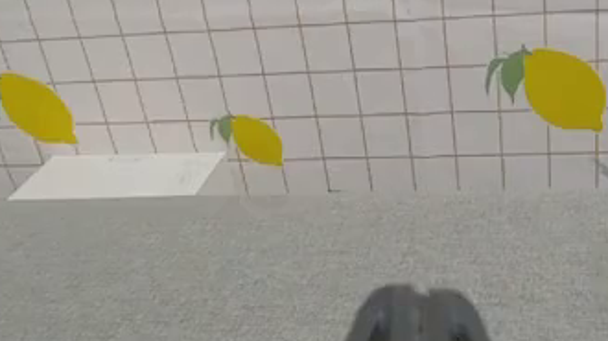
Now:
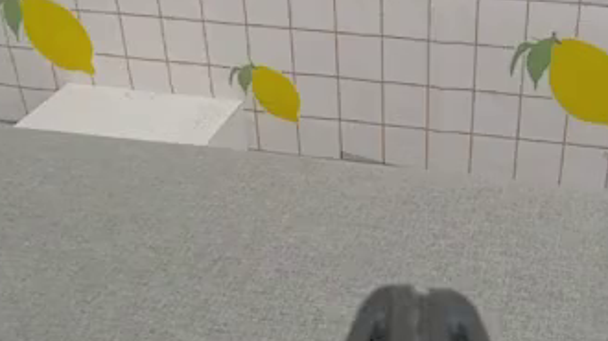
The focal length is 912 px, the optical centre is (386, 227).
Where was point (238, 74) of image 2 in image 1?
[218, 126]
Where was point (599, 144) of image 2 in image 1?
[584, 150]
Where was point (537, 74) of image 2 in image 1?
[512, 88]
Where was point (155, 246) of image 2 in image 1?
[121, 298]
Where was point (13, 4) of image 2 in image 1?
out of view
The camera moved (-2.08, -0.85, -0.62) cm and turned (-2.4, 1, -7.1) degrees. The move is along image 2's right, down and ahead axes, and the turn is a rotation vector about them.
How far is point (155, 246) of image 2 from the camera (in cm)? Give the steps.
Same point in image 1: (121, 298)
Lens distortion: small
Without the rotation = (121, 298) rotated by (2.4, -1, 7.1) degrees = (100, 226)
Parallax in x = 100 - 155 = -55 px
Pixels from centre = 100 - 386 = -286 px
Depth = (focal length × move right - pixels from centre × move ahead) / parallax = (912 × (-2.08) - (-286) × (-0.62)) / (-55) = (-1896.96 - 177.32) / (-55) = -2074.28 / (-55) = 37.7 cm
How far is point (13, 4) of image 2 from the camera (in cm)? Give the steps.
Same point in image 1: out of view, so can't triangulate
Estimated depth ≈ 101.0 cm
